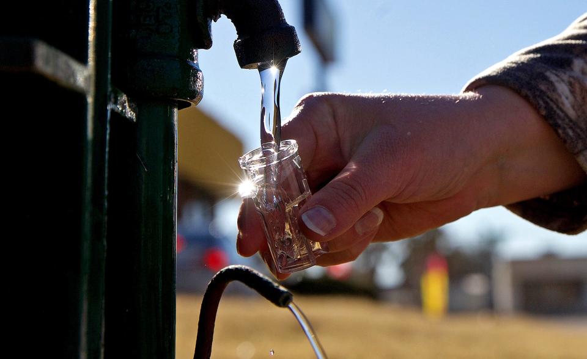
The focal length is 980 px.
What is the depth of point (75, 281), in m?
0.33
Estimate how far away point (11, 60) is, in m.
0.31
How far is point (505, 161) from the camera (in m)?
0.59
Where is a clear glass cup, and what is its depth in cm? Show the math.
Position in the image: (281, 203)
Edges: (265, 143), (298, 269)
Size in pixels = √((298 - 265)² + (269 - 143)²) = 130 px
Actual size ≈ 6.3 cm
Distance = focal length × actual size / size in pixels = 980 × 6.3 / 130 = 47.5 cm
